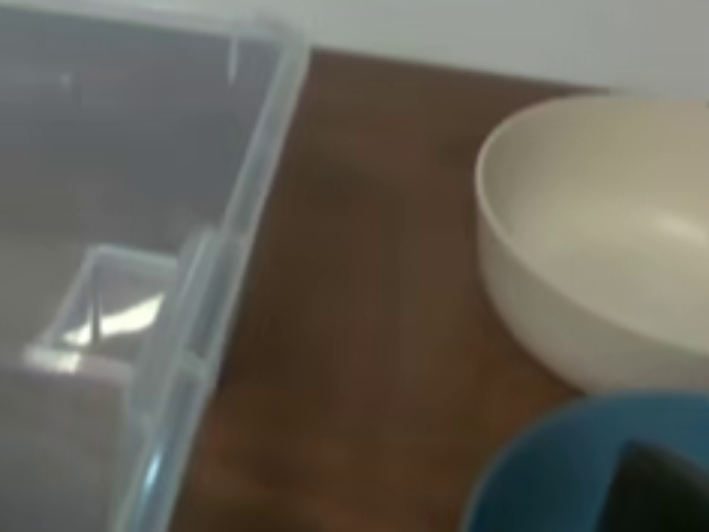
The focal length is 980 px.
What's the camera's distance to point [100, 133]?
Answer:
41 centimetres.
Need depth of point [292, 49] from the camera.
Answer:
37 centimetres.
does point [187, 401] exceed 10 centimetres in distance from the camera
Answer:
Yep.
I'd like to know how much farther point [542, 19] is than point [458, 392] from where the camera is.
Answer:
15 centimetres.
Can you measure point [70, 473] to point [187, 401]?
Answer:
16 centimetres.
Using depth, how far is point [100, 133] from point [292, 49]?
Answer:
10 centimetres.
How far back from the lens is point [70, 473]?
Answer:
37 centimetres.
Tell me if point [163, 121] is nearer to the camera than 100 centimetres.
Answer:
Yep.
